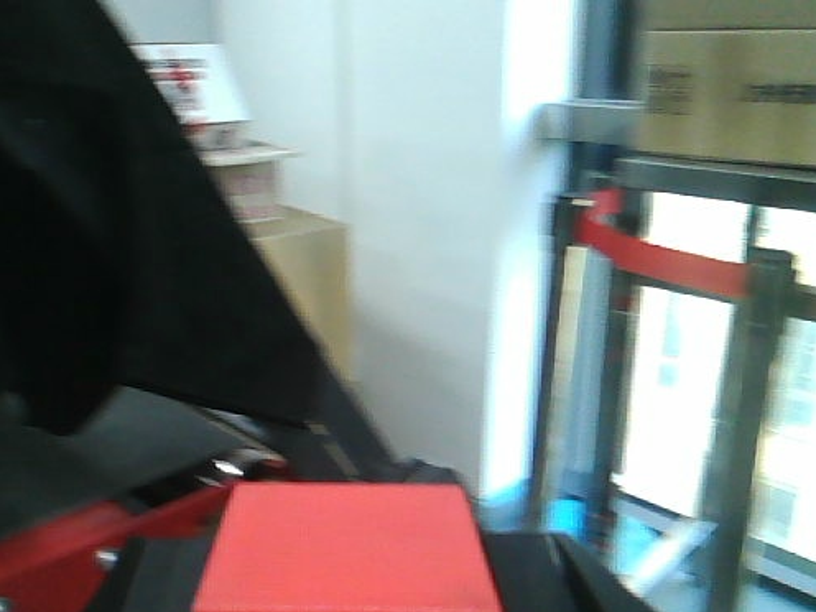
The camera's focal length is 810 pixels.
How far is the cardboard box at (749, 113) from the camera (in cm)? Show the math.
Actual size ≈ 16.3 cm
Endpoints: (745, 162), (756, 31)
Size in the image = √((756 - 745)² + (162 - 31)²) = 131 px
Depth = focal length × actual size / size in the image = 810 × 16.3 / 131 = 100.8 cm
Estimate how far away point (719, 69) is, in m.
1.070
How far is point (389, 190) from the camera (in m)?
1.981
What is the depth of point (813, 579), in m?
1.787
